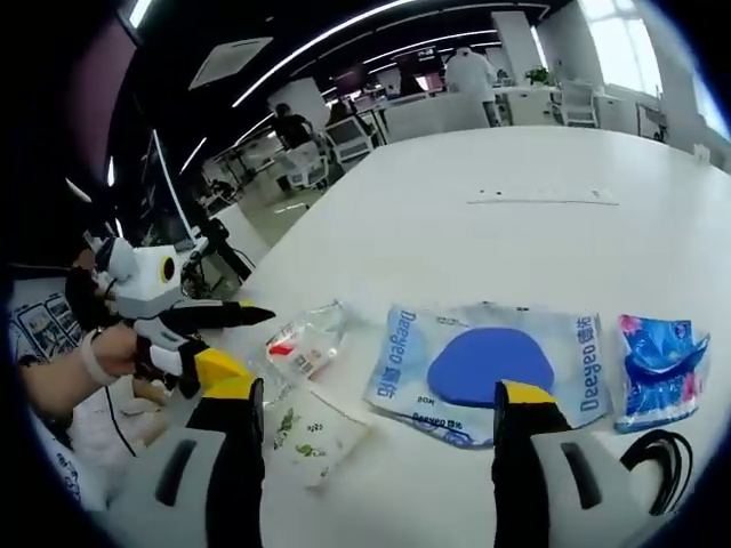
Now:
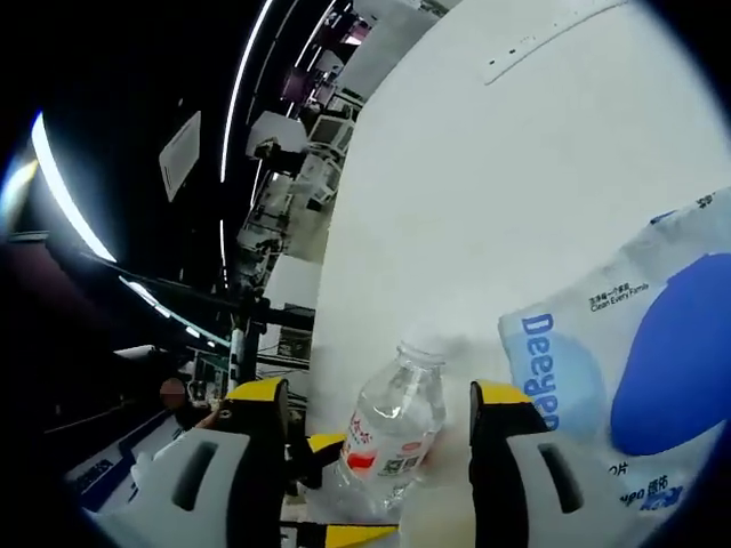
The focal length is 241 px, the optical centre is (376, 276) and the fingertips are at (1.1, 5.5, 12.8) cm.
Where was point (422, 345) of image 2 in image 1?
[349, 302]
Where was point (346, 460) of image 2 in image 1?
[269, 350]
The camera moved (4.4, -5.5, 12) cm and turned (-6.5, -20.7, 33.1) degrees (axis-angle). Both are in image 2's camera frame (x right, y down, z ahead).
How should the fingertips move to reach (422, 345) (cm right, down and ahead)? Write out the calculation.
In image 1: (349, 302)
Lens distortion: small
With the camera's turn undone = (349, 302) rotated by (6.5, 20.7, -33.1) degrees = (444, 262)
Parallax in y = 262 - 345 = -83 px
Pixels from centre = 262 - 276 = -14 px
Depth = (focal length * move down - pixels from centre * move ahead) / parallax = (241 * (-5.5) - (-14) * 12) / (-83) = (-1325.5 - (-168)) / (-83) = -1157.5 / (-83) = 13.9 cm
Right of the camera = (x - centre x) * depth / focal length = (422 - 376) * 13.9 / 241 = 2.7 cm
Down from the camera = (y - centre y) * depth / focal length = (345 - 276) * 13.9 / 241 = 4.0 cm
Offset = (right, down, depth) - fingertips = (2.7, 4.0, 13.9) - (1.1, 5.5, 12.8) = (1.6, -1.5, 1.1) cm
Would the fingertips close on that exact spot? maybe
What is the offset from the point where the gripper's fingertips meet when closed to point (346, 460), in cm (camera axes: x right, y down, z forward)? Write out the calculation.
In image 1: (269, 350)
Lens distortion: too large to triangulate
Estimated depth: about 13.3 cm
Right of the camera: about -2.1 cm
Down from the camera: about 13.0 cm
Offset = (right, down, depth) - fingertips = (-2.1, 13.0, 13.3) - (1.1, 5.5, 12.8) = (-3.2, 7.5, 0.5) cm
Would the fingertips close on that exact spot? no
